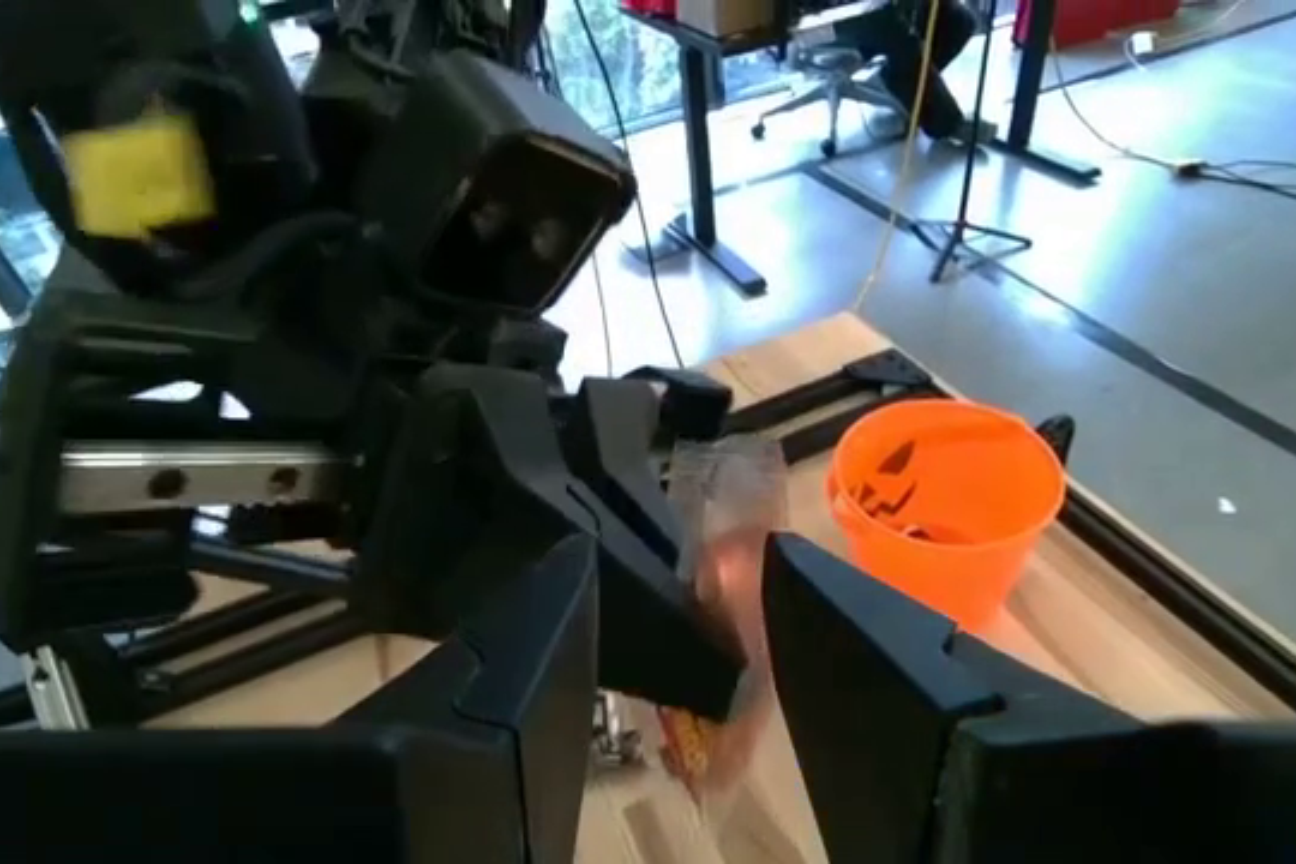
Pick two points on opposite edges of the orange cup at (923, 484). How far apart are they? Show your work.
Actual size ≈ 14.5 cm
Edge pixels: (842, 437), (1033, 547)
Size in the image = √((1033 - 842)² + (547 - 437)²) = 220 px
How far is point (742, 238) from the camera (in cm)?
287.6
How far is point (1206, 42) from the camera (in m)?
3.717
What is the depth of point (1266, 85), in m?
3.262
